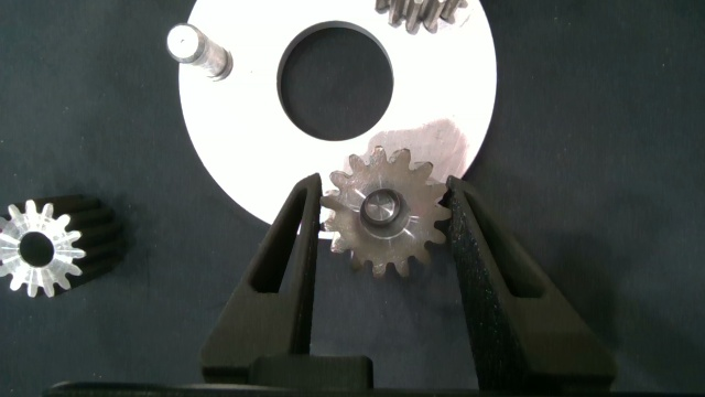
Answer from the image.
Work out how far point 605,125 is from the camera's viewpoint. Measure in mm. 157 millimeters
What is the distance between the camera and point 71,30 (mm)? 159 millimeters
Find the depth of point 179,350. Measure in mm. 173 millimeters
Is point 575,213 more than 90 millimeters from where the picture was taken? yes
From this vantage point, how far off is point 65,39 (mm)? 160 millimeters
Using depth, how far is point 147,147 from point 65,39 (mm)? 60 millimeters
Give me the direct distance from point 179,350 to point 71,30. Measure in mm. 156 millimeters
